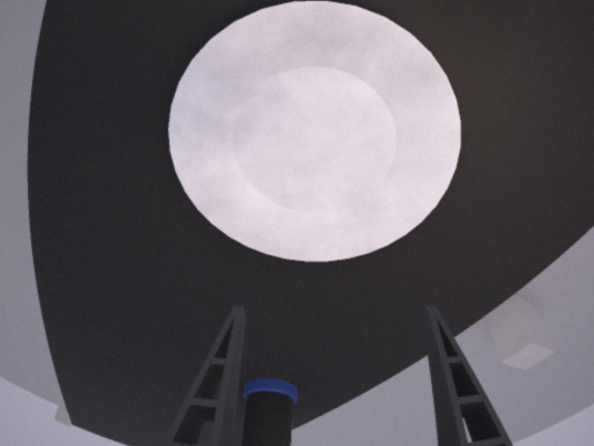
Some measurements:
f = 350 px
Operator: What's the z-distance of pixel (127,166) from the camera?
Robot: roughly 279 mm
Operator: From the camera, how far is the plate at (315,131)?
Robot: roughly 250 mm
Operator: What distance is pixel (420,152) from the camera at?
Robot: roughly 247 mm
Operator: Could you check which is nearer to the camera, pixel (481,82) or pixel (497,325)?
Robot: pixel (481,82)
